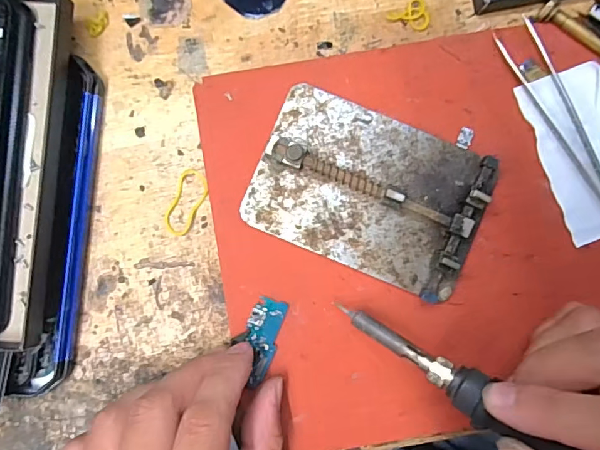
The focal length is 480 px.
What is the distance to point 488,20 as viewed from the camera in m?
0.26

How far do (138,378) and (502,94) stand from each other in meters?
0.24

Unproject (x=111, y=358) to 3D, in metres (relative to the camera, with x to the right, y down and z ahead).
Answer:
(-0.100, 0.071, 0.253)

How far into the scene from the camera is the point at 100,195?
0.836 feet

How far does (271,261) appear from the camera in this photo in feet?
0.81

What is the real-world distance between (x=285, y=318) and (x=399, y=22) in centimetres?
17.2

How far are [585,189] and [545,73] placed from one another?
0.06 meters

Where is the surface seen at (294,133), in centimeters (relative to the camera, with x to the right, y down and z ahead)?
(-0.3, -4.8, 25.0)

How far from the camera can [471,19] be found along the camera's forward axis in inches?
10.29

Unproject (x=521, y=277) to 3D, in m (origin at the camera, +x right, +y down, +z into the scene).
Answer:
(0.116, 0.028, 0.250)

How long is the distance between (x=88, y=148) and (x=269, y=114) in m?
0.10

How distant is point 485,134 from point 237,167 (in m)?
0.13

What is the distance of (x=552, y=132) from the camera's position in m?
0.25

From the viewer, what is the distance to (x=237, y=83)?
25.4cm

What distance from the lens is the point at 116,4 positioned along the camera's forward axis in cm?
25.8

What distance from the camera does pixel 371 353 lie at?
0.25m

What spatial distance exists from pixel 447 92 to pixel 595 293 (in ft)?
0.43

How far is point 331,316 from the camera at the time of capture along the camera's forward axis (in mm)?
250
